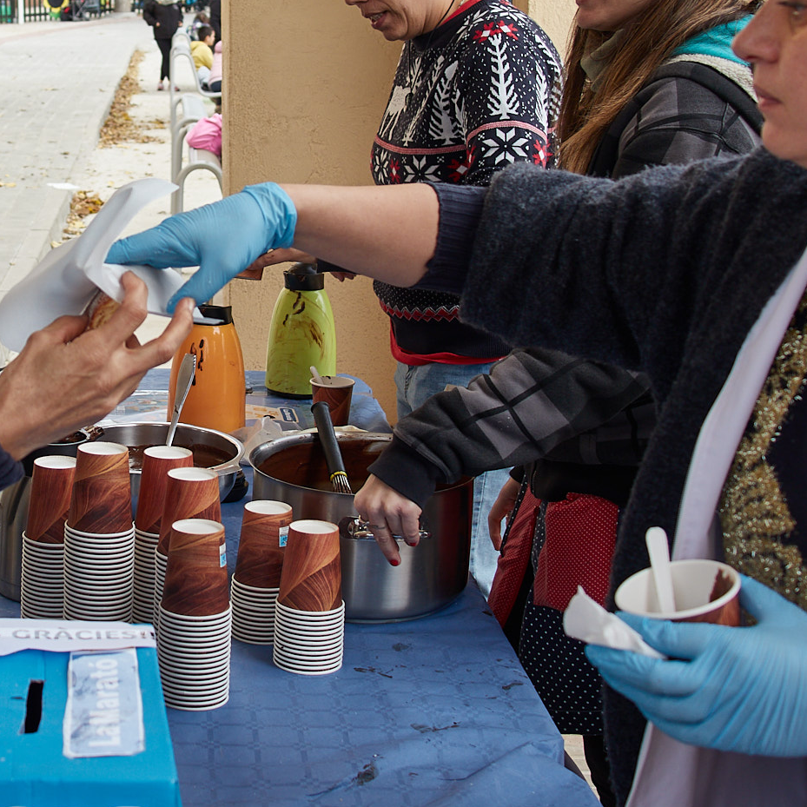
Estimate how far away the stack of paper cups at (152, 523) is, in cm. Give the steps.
Opposite edges: (177, 447), (133, 621)
Physical span ≈ 27.2 cm
Apparent span = √((177 - 133)² + (621 - 447)²) = 179 px
Focal length ≈ 1290 px
Distance = focal length · physical span / apparent span = 1290 · 27.2 / 179 = 196.0 cm
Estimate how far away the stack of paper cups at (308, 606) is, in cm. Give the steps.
Opposite edges: (315, 520), (306, 674)
Physical span ≈ 21.5 cm
Apparent span = √((315 - 306)² + (674 - 520)²) = 154 px
Distance = focal length · physical span / apparent span = 1290 · 21.5 / 154 = 180.1 cm
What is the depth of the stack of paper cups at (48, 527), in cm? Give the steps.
Opposite edges: (52, 456), (38, 619)
Physical span ≈ 24.4 cm
Apparent span = √((52 - 38)² + (619 - 456)²) = 164 px
Distance = focal length · physical span / apparent span = 1290 · 24.4 / 164 = 191.9 cm
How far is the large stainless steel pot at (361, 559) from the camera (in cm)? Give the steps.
Opposite edges: (251, 497), (473, 497)
Physical span ≈ 33.7 cm
Apparent span = 473 - 251 = 222 px
Distance = focal length · physical span / apparent span = 1290 · 33.7 / 222 = 195.8 cm
